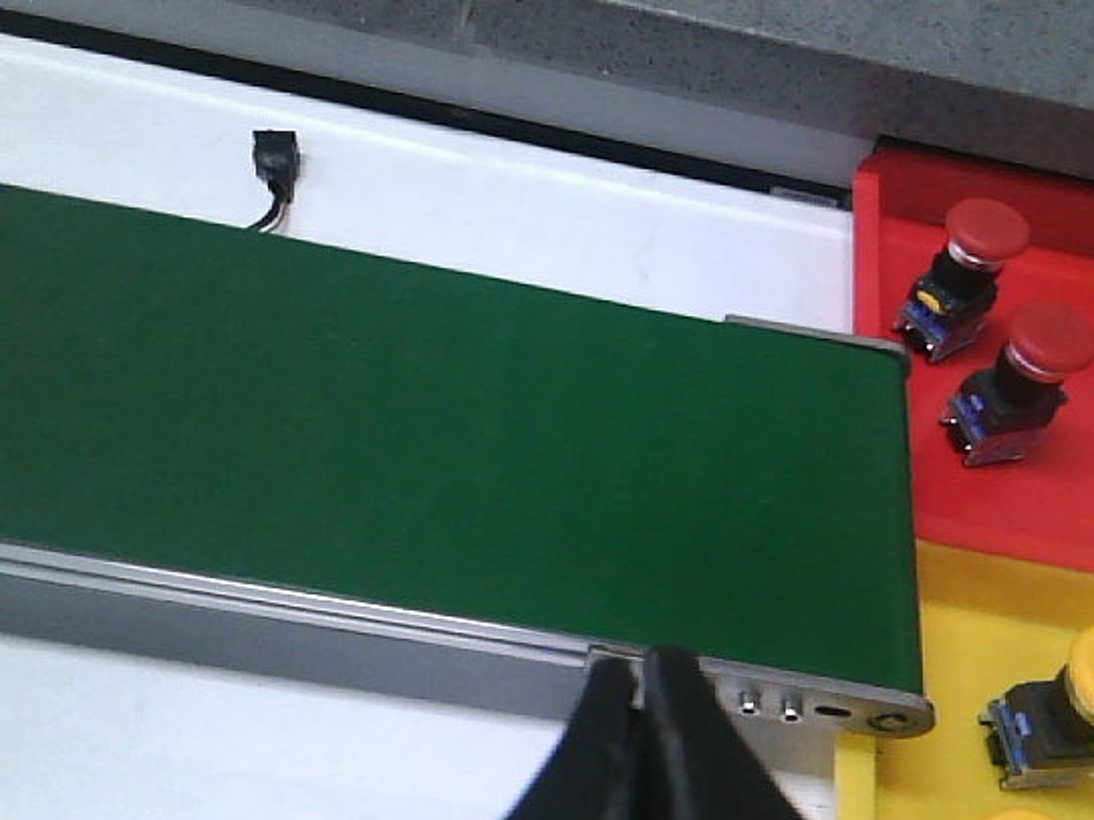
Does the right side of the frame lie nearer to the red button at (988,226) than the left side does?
Yes.
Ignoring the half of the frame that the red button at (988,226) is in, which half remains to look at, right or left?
Left.
